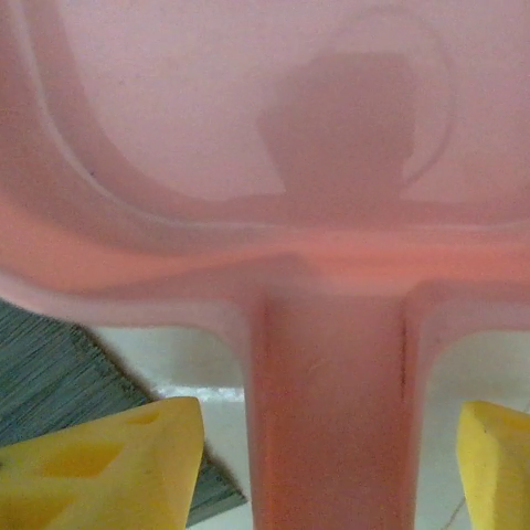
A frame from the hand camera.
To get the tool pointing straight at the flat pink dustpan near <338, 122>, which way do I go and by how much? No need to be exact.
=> 0 centimeters right / 6 centimeters up
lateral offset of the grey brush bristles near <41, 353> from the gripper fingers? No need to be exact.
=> 7 centimeters left
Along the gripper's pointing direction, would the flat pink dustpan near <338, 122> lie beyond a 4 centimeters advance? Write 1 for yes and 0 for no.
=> 0
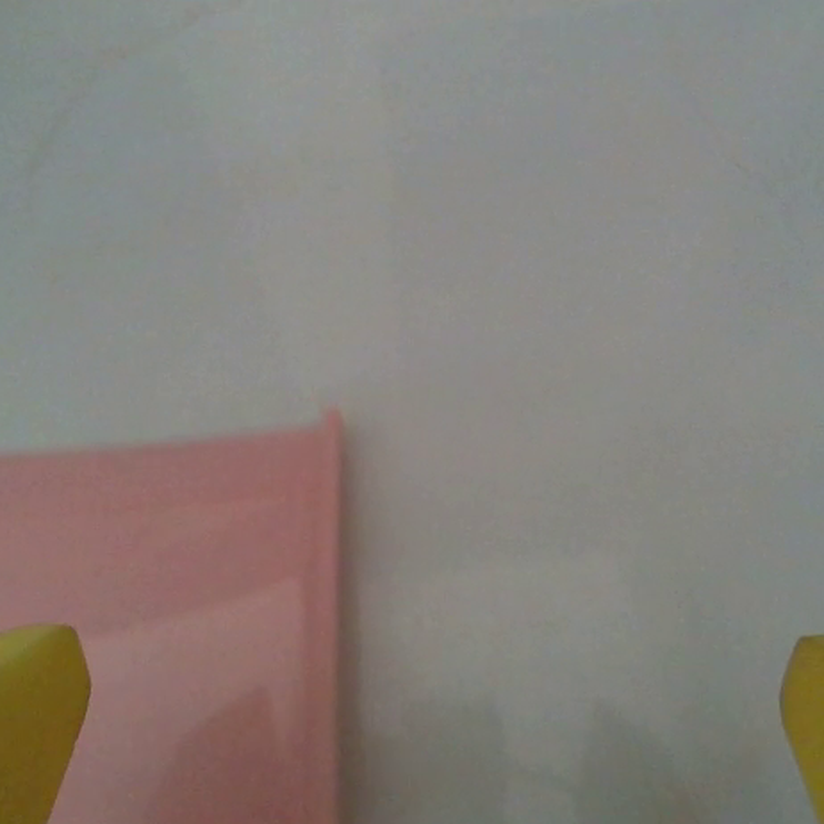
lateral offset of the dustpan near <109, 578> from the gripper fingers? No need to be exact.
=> 7 centimeters left
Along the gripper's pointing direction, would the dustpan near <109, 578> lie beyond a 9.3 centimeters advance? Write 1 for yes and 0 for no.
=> 0
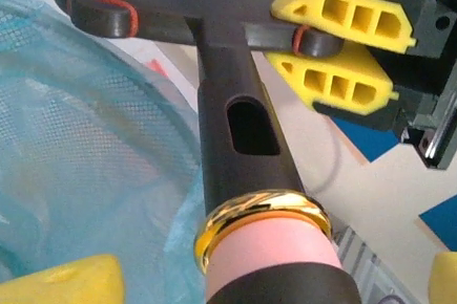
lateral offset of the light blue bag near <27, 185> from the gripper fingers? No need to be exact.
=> 20 centimeters left
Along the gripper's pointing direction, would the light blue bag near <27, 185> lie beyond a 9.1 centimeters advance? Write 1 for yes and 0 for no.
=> 1
